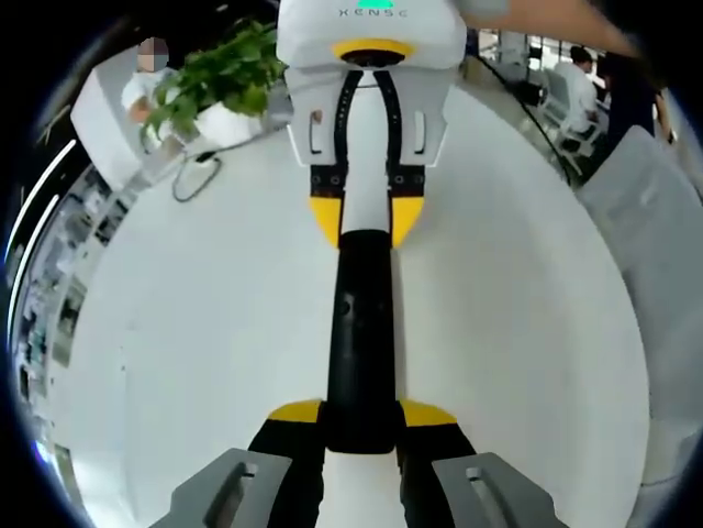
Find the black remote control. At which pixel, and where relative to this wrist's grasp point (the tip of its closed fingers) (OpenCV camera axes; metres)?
(359,341), offset (0.000, -0.019, 0.002)

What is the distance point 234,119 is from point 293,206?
1.122ft

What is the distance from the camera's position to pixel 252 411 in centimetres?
13.6

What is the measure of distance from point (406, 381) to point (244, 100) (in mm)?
502

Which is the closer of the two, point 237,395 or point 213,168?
point 237,395

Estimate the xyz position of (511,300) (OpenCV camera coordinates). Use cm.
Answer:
(10.8, 1.2, 14.6)

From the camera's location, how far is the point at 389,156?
128 millimetres

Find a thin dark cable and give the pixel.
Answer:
(196, 178)

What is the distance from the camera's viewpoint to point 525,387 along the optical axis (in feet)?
0.38

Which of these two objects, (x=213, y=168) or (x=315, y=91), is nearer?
(x=315, y=91)

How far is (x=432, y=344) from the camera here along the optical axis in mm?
143

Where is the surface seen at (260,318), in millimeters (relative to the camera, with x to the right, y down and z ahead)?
(-83, 27, 174)

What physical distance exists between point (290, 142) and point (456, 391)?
43.3 centimetres

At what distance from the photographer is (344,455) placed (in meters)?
0.12

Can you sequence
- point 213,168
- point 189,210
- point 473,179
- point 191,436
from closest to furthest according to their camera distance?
1. point 191,436
2. point 473,179
3. point 189,210
4. point 213,168

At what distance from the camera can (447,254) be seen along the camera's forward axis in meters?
0.17

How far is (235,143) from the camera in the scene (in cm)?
40.8

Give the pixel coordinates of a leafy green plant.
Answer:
(220, 78)

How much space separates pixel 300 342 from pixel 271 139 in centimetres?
43.0

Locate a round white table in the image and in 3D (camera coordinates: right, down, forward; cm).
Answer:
[198, 353], at (-15.0, 6.2, 16.6)

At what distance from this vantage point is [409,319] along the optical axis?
15.4 cm
